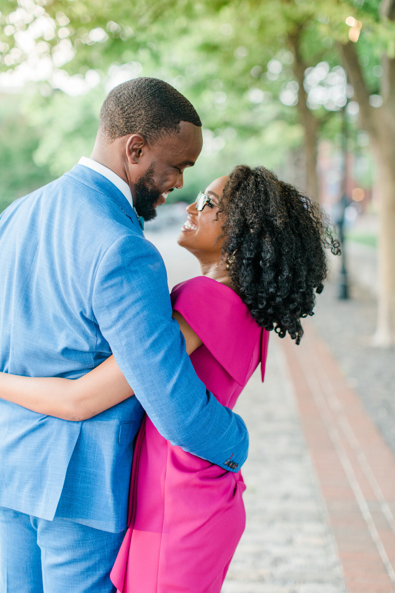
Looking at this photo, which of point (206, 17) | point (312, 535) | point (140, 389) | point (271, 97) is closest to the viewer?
point (140, 389)

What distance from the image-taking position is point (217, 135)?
15.3 m

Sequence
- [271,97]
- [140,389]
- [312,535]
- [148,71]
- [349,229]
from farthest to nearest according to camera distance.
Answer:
1. [349,229]
2. [271,97]
3. [148,71]
4. [312,535]
5. [140,389]

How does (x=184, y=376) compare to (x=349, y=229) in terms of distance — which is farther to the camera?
(x=349, y=229)

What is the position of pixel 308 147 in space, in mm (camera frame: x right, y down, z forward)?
(3072, -4109, 13758)

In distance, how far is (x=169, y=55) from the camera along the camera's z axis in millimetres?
11008

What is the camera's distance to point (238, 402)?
6000 millimetres

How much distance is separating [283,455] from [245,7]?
5.51 m

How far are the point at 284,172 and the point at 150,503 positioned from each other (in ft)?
88.4

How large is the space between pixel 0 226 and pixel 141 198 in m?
0.49

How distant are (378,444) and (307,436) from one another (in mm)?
659

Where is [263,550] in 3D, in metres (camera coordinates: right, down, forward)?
(0.44, 1.70, 3.33)

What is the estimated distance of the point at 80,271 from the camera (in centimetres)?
141

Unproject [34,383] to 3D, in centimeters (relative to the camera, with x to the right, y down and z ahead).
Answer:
(-50, 27, 152)

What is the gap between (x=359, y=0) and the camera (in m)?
6.50

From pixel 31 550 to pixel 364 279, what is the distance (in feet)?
42.8

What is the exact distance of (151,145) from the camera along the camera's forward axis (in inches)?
62.0

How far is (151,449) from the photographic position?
1600 millimetres

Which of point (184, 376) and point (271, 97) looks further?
point (271, 97)

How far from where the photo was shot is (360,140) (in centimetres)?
2023

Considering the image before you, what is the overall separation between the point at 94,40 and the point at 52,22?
1.10 m

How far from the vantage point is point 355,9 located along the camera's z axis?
505cm

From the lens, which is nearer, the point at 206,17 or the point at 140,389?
the point at 140,389
